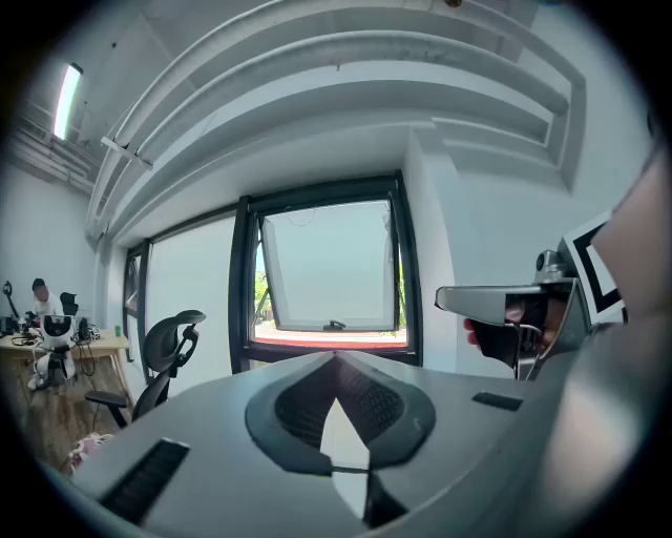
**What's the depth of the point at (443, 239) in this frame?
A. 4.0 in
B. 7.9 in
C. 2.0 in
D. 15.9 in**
D.

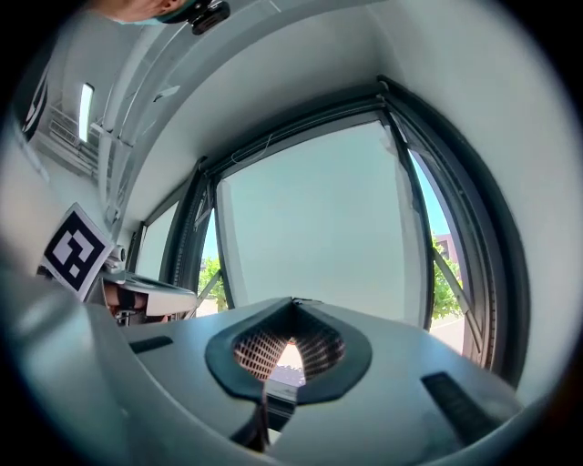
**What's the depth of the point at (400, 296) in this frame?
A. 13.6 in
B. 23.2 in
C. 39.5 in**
A.

